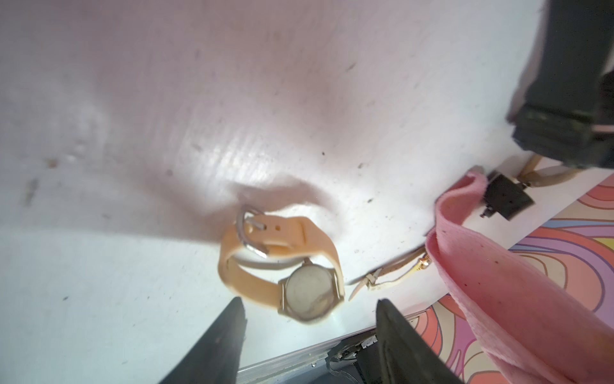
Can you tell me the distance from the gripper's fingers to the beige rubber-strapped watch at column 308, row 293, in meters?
0.023 metres
